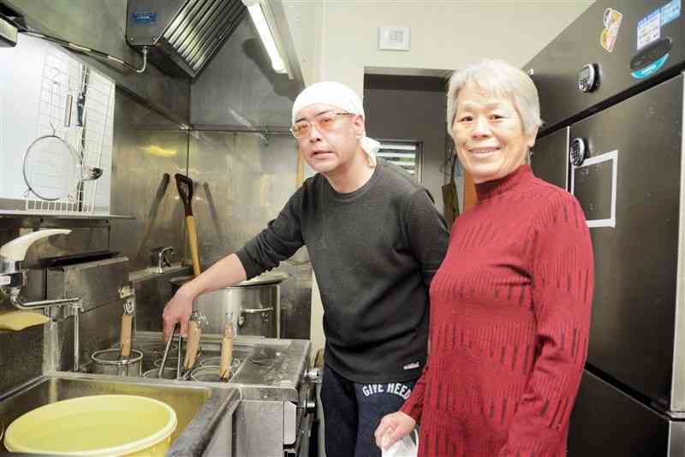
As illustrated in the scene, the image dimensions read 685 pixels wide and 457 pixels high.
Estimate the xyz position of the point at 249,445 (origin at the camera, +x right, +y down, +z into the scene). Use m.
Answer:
(-0.23, 0.54, 1.16)

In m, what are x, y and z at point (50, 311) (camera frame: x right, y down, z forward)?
(-0.75, 0.21, 1.20)

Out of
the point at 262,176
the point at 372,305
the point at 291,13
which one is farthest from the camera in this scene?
the point at 262,176

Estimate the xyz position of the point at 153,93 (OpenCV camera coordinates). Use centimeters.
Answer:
(-79, -56, 195)

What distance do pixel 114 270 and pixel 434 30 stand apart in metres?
1.97

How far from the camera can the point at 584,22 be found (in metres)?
1.31

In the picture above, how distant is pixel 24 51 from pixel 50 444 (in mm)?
874

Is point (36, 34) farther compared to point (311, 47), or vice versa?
point (311, 47)

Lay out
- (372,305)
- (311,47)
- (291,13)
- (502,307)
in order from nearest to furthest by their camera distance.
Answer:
(502,307), (372,305), (291,13), (311,47)

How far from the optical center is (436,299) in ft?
2.82

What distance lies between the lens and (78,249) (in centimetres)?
139

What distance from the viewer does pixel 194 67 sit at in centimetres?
220

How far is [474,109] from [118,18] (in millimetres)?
1397

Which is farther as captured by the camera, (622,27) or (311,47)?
(311,47)

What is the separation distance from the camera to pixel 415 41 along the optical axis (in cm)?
247

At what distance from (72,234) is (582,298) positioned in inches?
52.2

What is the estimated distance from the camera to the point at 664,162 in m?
0.96

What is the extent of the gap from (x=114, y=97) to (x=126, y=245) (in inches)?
21.5

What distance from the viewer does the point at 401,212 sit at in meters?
1.15

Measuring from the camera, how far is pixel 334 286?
1.23 metres

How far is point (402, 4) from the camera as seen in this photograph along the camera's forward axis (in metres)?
2.46

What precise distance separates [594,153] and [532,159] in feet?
1.48

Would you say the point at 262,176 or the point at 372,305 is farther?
the point at 262,176
